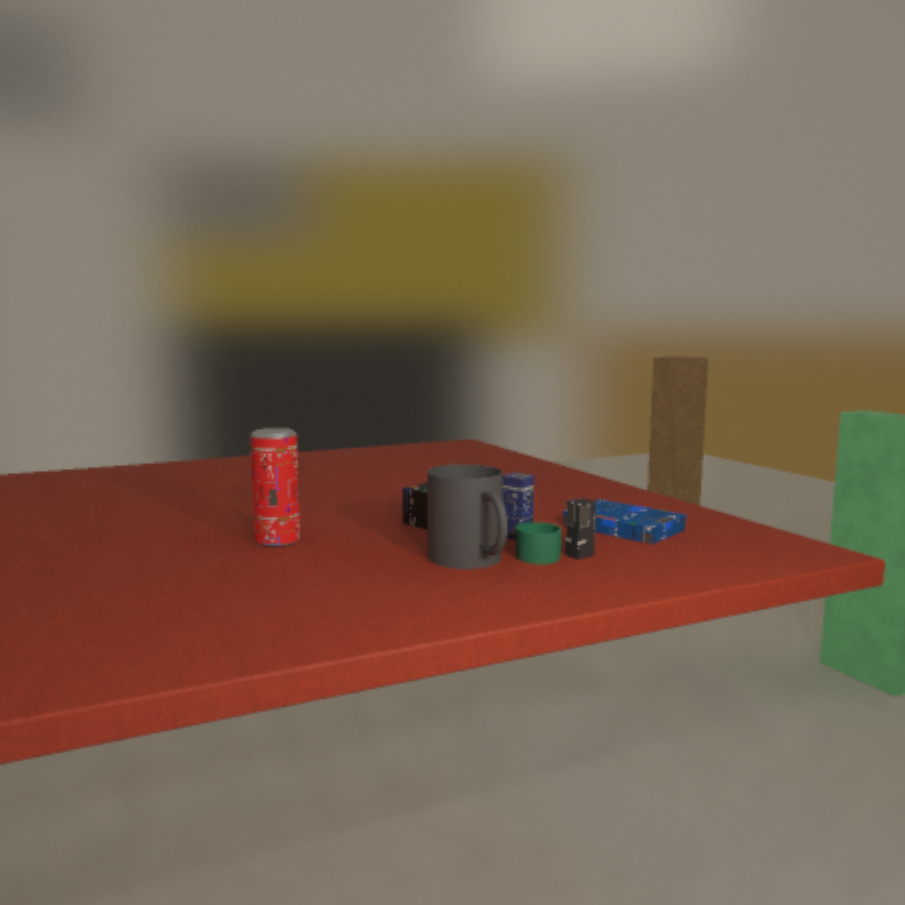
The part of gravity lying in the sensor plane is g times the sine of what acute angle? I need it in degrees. 80 degrees
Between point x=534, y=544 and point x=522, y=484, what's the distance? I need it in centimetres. 9.8 centimeters
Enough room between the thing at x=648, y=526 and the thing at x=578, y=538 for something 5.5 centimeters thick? yes
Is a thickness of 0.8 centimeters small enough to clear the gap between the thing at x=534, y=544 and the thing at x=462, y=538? yes
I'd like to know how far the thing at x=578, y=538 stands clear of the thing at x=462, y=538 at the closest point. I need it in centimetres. 7.2 centimeters
